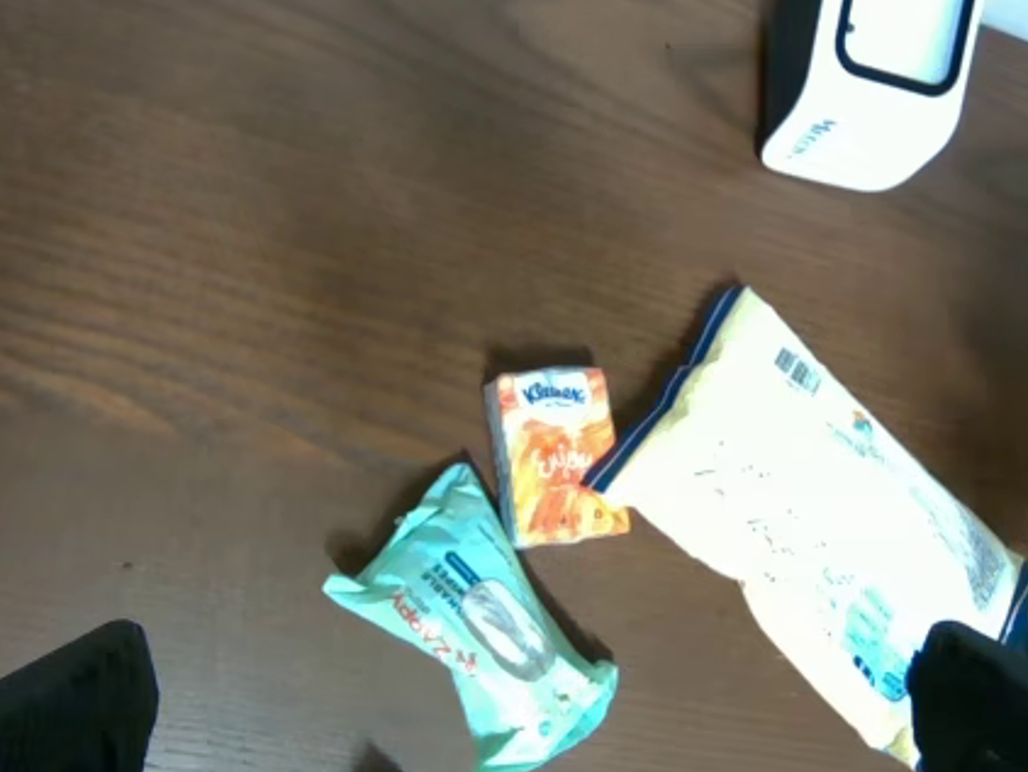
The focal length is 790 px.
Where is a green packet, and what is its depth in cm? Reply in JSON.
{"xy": [439, 588], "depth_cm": 30.9}
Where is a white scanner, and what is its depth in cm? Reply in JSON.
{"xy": [873, 25], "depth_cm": 38.2}
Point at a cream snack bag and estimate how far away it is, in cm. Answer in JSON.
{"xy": [758, 466], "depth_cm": 36.2}
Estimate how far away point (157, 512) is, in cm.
32.0
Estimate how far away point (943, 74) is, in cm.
38.7
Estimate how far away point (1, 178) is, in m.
0.327
